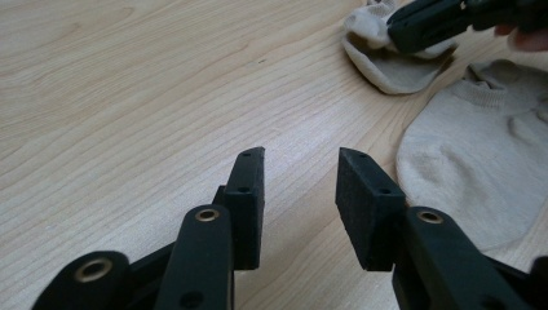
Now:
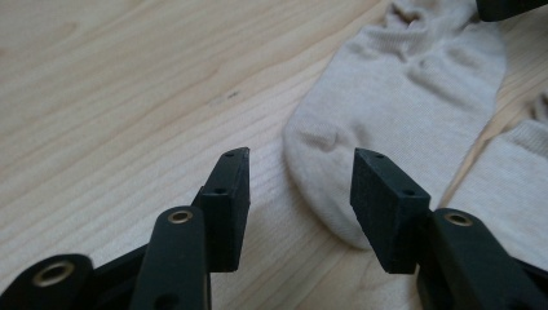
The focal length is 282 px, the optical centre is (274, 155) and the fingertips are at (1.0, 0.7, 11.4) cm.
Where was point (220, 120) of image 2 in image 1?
[255, 76]
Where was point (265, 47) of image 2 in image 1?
[281, 31]
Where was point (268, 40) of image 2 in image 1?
[283, 27]
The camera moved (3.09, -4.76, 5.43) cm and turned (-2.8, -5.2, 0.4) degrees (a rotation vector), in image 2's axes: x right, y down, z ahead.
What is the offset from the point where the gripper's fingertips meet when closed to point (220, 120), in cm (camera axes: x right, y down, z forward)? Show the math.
Same point in image 1: (255, 76)
Lens distortion: small
With the camera's turn undone = (255, 76) rotated by (2.8, 5.2, -0.4) degrees = (280, 61)
Parallax in x = 280 − 220 = 60 px
Pixels from centre = 280 − 274 = 6 px
Depth = (focal length × move right − pixels from centre × move ahead) / parallax = (282 × 3.09 − 6 × 5.43) / 60 = (871.38 − 32.58) / 60 = 838.8 / 60 = 14.0 cm
Right of the camera = (x − centre x) × depth / focal length = (220 − 274) × 14.0 / 282 = -2.7 cm
Down from the camera = (y − centre y) × depth / focal length = (120 − 155) × 14.0 / 282 = -1.7 cm
From the fingertips = (right, down, depth) − fingertips = (-2.7, -1.7, 14.0) − (1.0, 0.7, 11.4) = (-3.7, -2.4, 2.6) cm
Is that point where the fingertips would close? no
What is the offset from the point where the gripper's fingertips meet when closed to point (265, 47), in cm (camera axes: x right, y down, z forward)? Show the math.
Same point in image 1: (281, 31)
Lens distortion: small
With the camera's turn undone = (281, 31) rotated by (2.8, 5.2, -0.4) degrees = (306, 13)
Parallax in x = 306 − 265 = 41 px
Pixels from centre = 306 − 274 = 32 px
Depth = (focal length × move right − pixels from centre × move ahead) / parallax = (282 × 3.09 − 32 × 5.43) / 41 = (871.38 − 173.76) / 41 = 697.62 / 41 = 17.0 cm
Right of the camera = (x − centre x) × depth / focal length = (265 − 274) × 17.0 / 282 = -0.5 cm
Down from the camera = (y − centre y) × depth / focal length = (47 − 155) × 17.0 / 282 = -6.5 cm
From the fingertips = (right, down, depth) − fingertips = (-0.5, -6.5, 17.0) − (1.0, 0.7, 11.4) = (-1.5, -7.2, 5.6) cm
Is that point where the fingertips would close? no
